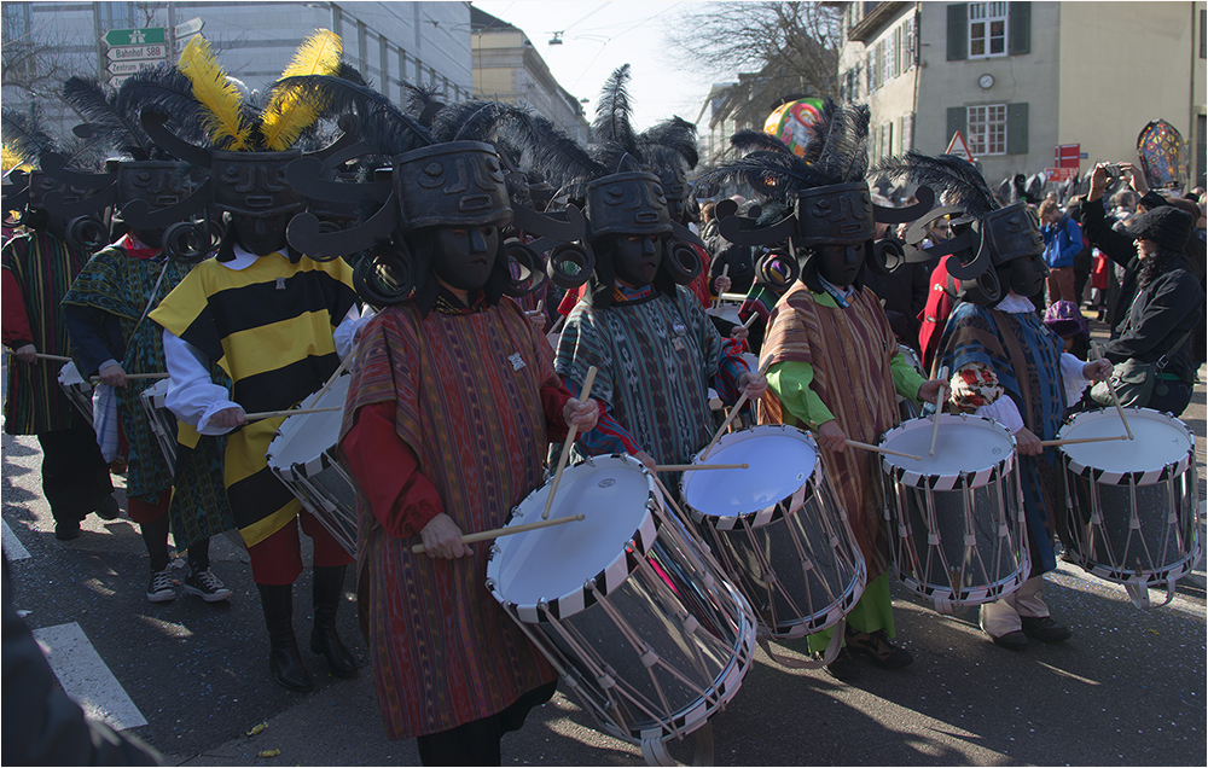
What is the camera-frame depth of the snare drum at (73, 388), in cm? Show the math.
Edge pixels: (68, 358), (91, 427)
True size across the view ≈ 40.4 cm
Size in the image = sqrt((91 - 68)^2 + (427 - 358)^2) = 73 px
Focal length ≈ 870 px
Depth = focal length * true size / size in the image = 870 * 40.4 / 73 = 481.5 cm
